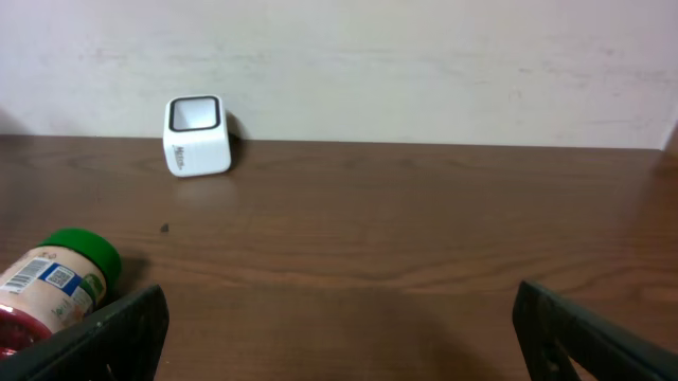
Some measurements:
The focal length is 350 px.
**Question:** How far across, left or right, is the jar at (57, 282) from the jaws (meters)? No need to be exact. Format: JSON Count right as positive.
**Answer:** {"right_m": -0.20}

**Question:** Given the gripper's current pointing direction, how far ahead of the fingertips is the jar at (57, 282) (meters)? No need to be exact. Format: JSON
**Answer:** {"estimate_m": 0.12}

